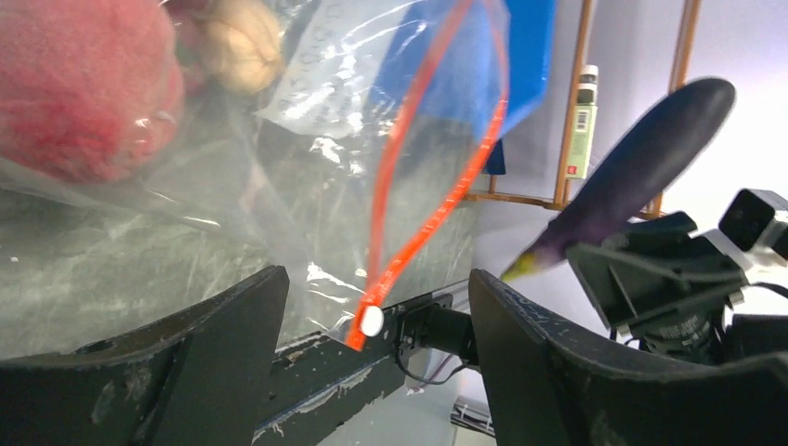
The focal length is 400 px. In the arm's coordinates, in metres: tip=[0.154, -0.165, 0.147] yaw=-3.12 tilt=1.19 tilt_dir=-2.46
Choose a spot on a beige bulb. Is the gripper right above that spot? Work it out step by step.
Beige bulb: at (239, 23)
Going straight down, the gripper lands at: (140, 221)
Offset right in the image ≈ 0.034 m
Offset up in the image ≈ 0.098 m
Image right, in the arm's axes = (cos(yaw), sin(yaw)) = (cos(-3.12), sin(-3.12)) = (-1.000, -0.022)
Image up, in the arm's axes = (-sin(yaw), cos(yaw)) = (0.022, -1.000)
Move = offset right * image right + offset up * image up = 0.034 * (-1.000, -0.022) + 0.098 * (0.022, -1.000) = (-0.032, -0.099) m
Goal = tip + move = (0.154, -0.165) + (-0.032, -0.099) = (0.122, -0.264) m
Distance to move = sqrt((-0.032)^2 + (-0.099)^2) = 0.104 m
Lined up (within 0.02 m)? 0.104 >= 0.02, so no
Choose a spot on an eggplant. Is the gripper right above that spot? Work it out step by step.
Eggplant: at (655, 152)
Going straight down, the gripper lands at: (140, 221)
Offset right in the image ≈ 0.195 m
Offset up in the image ≈ 0.034 m
Image right, in the arm's axes = (cos(yaw), sin(yaw)) = (cos(-3.12), sin(-3.12)) = (-1.000, -0.022)
Image up, in the arm's axes = (-sin(yaw), cos(yaw)) = (0.022, -1.000)
Move = offset right * image right + offset up * image up = 0.195 * (-1.000, -0.022) + 0.034 * (0.022, -1.000) = (-0.194, -0.038) m
Goal = tip + move = (0.154, -0.165) + (-0.194, -0.038) = (-0.040, -0.203) m
Distance to move = sqrt((-0.194)^2 + (-0.038)^2) = 0.198 m
Lined up (within 0.02 m)? 0.198 >= 0.02, so no
